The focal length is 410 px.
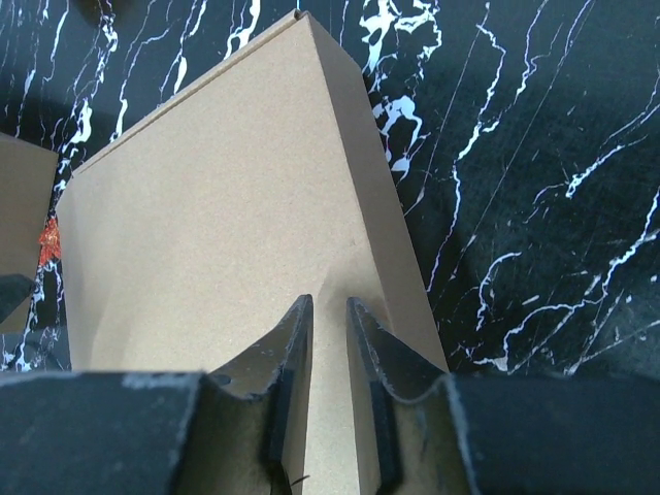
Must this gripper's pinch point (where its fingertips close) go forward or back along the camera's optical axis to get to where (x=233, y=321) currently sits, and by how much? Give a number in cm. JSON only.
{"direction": "forward", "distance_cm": 3.3}

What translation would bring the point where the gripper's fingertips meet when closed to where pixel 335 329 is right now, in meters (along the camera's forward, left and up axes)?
(0.008, -0.002, -0.011)

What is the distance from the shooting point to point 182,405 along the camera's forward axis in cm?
3.2

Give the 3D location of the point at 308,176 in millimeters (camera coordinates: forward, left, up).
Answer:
(164, 10, 30)

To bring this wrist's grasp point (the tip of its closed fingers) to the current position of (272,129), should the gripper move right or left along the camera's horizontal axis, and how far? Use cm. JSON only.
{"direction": "left", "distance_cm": 2.5}

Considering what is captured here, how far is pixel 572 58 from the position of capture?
0.171m

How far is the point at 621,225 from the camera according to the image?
16.1 centimetres

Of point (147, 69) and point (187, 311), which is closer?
point (187, 311)

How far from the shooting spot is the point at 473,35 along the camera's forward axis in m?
0.193

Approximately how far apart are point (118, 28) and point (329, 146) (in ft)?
0.977

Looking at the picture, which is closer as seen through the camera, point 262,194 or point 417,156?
point 262,194

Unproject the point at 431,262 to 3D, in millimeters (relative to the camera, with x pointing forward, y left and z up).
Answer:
(199, -48, -5)

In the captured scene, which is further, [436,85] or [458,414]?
[436,85]

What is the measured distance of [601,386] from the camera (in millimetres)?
33

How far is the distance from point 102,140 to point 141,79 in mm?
67

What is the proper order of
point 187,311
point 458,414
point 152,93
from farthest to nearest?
point 152,93
point 187,311
point 458,414

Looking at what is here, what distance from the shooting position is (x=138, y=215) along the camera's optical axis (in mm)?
218

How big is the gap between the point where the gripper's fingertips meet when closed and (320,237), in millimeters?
28

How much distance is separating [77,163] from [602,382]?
428mm

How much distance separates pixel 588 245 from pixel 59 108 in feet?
1.481

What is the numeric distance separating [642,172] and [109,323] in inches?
10.86

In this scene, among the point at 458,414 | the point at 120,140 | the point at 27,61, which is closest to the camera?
the point at 458,414

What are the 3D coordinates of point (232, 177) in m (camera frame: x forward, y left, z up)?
(0.183, 0.046, 0.034)

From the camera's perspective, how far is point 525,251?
0.178 m

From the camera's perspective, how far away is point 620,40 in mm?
163

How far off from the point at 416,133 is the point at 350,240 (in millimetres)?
84

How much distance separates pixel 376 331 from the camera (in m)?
0.105
